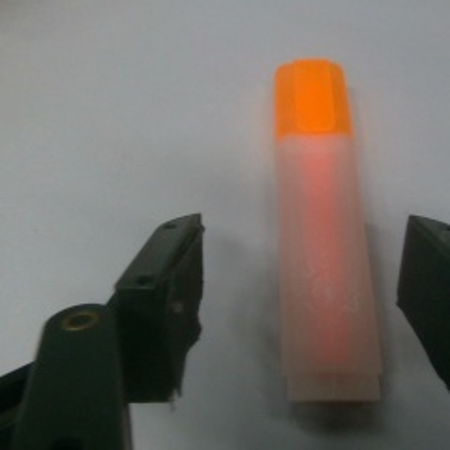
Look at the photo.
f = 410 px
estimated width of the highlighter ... 2.6 centimeters
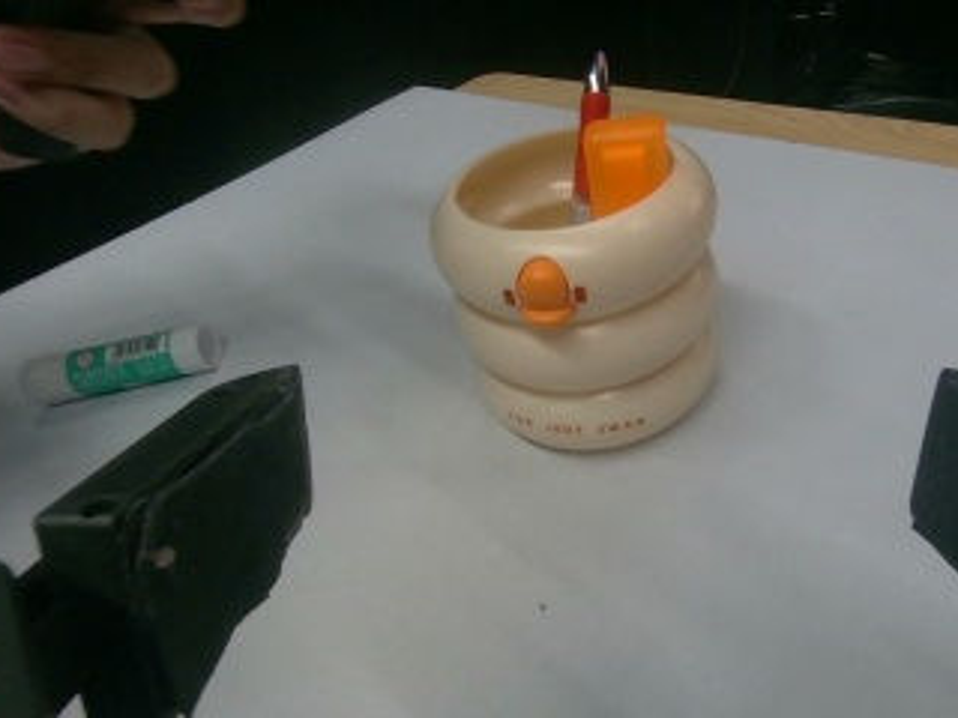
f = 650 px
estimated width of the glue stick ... 2.5 centimeters
